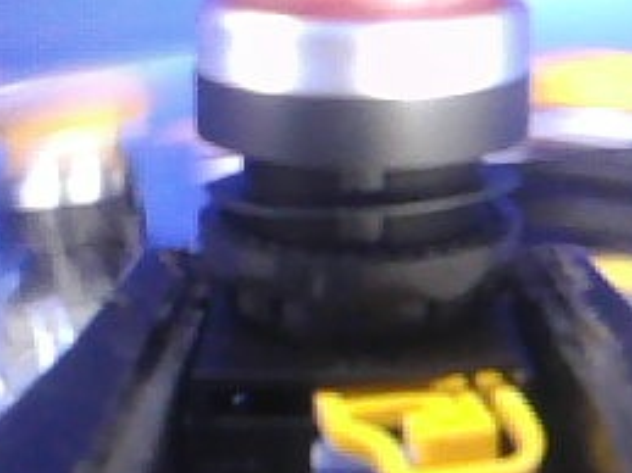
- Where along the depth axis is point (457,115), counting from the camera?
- about 100 mm
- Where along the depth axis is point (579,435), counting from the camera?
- about 94 mm
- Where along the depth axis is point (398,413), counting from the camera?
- about 99 mm
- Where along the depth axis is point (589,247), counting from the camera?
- about 258 mm
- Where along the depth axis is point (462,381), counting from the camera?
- about 100 mm
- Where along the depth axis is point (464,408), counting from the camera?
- about 99 mm
